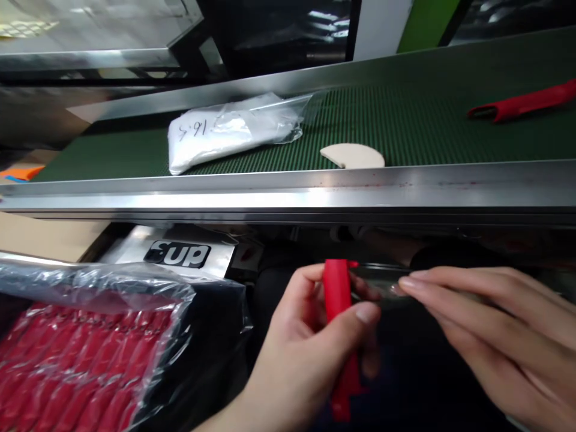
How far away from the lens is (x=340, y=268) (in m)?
0.133

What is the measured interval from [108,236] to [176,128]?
0.507 m

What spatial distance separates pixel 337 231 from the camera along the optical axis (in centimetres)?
67.4

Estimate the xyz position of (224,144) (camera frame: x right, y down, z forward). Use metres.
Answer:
(-0.098, -0.151, 0.317)

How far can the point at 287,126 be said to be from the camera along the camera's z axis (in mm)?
303

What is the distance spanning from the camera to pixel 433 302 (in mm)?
96

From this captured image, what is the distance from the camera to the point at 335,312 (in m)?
0.129

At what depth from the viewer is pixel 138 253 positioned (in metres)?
0.566

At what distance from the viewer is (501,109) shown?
0.207 metres

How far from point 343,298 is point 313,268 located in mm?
35

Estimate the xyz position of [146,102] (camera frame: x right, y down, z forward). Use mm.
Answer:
(-340, -368, 514)

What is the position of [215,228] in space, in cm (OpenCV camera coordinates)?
(-14.5, 3.3, 40.8)

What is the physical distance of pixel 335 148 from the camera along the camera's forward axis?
259 millimetres

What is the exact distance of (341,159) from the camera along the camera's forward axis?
0.820 feet
